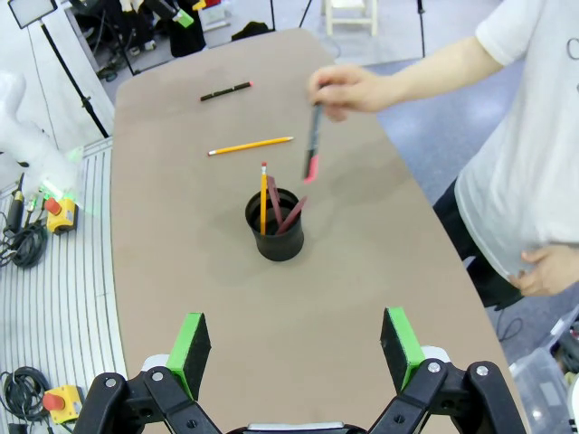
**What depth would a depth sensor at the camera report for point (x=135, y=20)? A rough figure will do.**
About 97 in.

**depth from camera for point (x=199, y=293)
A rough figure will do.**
About 21 in.

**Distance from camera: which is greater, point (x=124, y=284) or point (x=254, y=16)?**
Point (x=254, y=16).

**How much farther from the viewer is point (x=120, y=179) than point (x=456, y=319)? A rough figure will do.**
About 7 in.

